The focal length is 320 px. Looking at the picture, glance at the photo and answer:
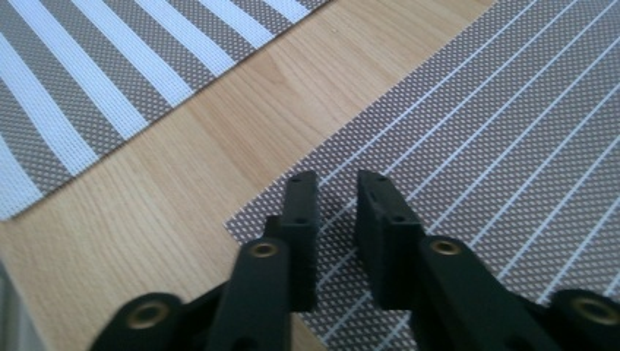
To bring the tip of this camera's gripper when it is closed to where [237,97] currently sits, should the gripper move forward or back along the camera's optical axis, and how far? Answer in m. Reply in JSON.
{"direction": "forward", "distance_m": 0.026}

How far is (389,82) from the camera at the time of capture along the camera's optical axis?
139 millimetres

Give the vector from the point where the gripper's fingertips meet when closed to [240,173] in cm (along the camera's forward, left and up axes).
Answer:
(1.1, 3.6, 0.7)

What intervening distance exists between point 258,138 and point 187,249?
5.0cm

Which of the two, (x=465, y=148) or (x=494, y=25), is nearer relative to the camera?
(x=465, y=148)

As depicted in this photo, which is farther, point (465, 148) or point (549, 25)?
point (549, 25)

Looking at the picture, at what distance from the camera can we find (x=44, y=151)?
0.420 feet

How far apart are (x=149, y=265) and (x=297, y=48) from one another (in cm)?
11.0

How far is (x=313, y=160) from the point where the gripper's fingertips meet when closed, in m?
0.02

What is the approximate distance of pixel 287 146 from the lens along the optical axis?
0.13m

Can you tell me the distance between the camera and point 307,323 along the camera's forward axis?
0.09 metres

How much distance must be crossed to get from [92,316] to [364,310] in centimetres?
8.9

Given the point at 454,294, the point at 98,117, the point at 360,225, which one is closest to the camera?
the point at 454,294

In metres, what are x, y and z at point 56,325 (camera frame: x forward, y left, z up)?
(0.103, 0.083, -0.049)

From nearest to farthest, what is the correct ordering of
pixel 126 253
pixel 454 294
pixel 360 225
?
pixel 454 294 → pixel 360 225 → pixel 126 253

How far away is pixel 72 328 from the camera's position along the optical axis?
10.3cm

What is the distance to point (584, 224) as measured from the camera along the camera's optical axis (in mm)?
112

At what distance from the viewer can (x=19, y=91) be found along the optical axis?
0.458 ft

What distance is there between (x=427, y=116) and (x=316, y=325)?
92 millimetres

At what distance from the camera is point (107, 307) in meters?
0.10

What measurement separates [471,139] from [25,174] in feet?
0.58

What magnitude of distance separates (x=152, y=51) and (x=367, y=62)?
3.93 inches

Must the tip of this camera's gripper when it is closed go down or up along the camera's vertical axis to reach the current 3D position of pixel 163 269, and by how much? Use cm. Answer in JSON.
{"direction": "down", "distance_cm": 2.6}

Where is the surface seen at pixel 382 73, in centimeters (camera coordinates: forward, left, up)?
(14.1, -3.2, 4.5)

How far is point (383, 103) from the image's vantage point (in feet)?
0.44

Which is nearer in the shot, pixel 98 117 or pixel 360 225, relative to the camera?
pixel 360 225

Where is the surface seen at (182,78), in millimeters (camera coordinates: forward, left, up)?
(141, 57, 43)
